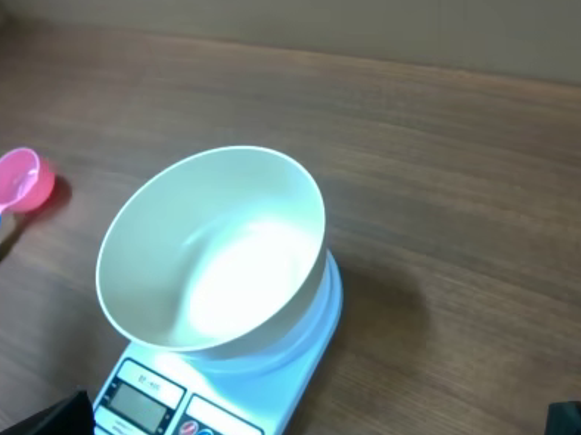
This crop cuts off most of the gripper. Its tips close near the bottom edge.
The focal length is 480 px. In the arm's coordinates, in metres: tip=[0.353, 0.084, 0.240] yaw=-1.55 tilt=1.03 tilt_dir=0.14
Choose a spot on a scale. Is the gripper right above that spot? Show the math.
Scale: pixel (192, 413)
Where the gripper would land: below the picture
Offset right in the picture: about -0.150 m
Offset up in the picture: about 0.069 m
Picture right, in the arm's axes = (cos(yaw), sin(yaw)) = (cos(-1.55), sin(-1.55)) = (0.021, -1.000)
Picture up, in the arm's axes = (-sin(yaw), cos(yaw)) = (1.000, 0.021)
Move = offset right * picture right + offset up * picture up = -0.150 * (0.021, -1.000) + 0.069 * (1.000, 0.021) = (0.066, 0.151) m
Goal = tip + move = (0.353, 0.084) + (0.066, 0.151) = (0.419, 0.235) m
Distance to move = sqrt(0.066^2 + 0.151^2) = 0.165 m
Lined up (within 0.02 m)? 0.165 >= 0.02, so no
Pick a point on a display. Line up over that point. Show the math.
Display: pixel (133, 404)
Where the gripper would land: below the picture
Offset right in the picture: about -0.202 m
Offset up in the picture: about 0.078 m
Picture right, in the arm's axes = (cos(yaw), sin(yaw)) = (cos(-1.55), sin(-1.55)) = (0.021, -1.000)
Picture up, in the arm's axes = (-sin(yaw), cos(yaw)) = (1.000, 0.021)
Move = offset right * picture right + offset up * picture up = -0.202 * (0.021, -1.000) + 0.078 * (1.000, 0.021) = (0.074, 0.204) m
Goal = tip + move = (0.353, 0.084) + (0.074, 0.204) = (0.427, 0.288) m
Distance to move = sqrt(0.074^2 + 0.204^2) = 0.217 m
Lined up already (within 0.02 m)? 0.217 >= 0.02, so no
